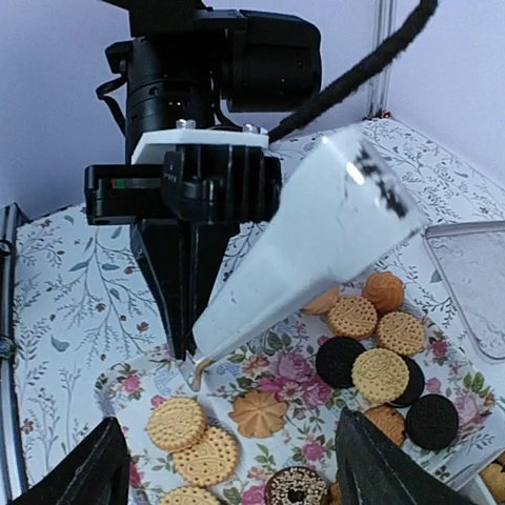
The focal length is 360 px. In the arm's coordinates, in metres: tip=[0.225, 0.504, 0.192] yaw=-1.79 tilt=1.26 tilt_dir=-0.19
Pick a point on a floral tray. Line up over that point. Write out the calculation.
Floral tray: at (276, 362)
Going straight down, the gripper lands at: (253, 503)
Gap right in the image ≈ 0.025 m
Gap up in the image ≈ 0.118 m
Image right, in the arm's axes = (cos(yaw), sin(yaw)) = (cos(-1.79), sin(-1.79)) = (-0.217, -0.976)
Image up, in the arm's axes = (-sin(yaw), cos(yaw)) = (0.976, -0.217)
Move = gap right × image right + gap up × image up = 0.025 × (-0.217, -0.976) + 0.118 × (0.976, -0.217) = (0.110, -0.050) m
Goal = tip + move = (0.225, 0.504) + (0.110, -0.050) = (0.335, 0.454) m
Length of the move = √(0.110² + (-0.050)²) = 0.121 m
Already lined up (within 0.02 m)? 0.121 ≥ 0.02, so no
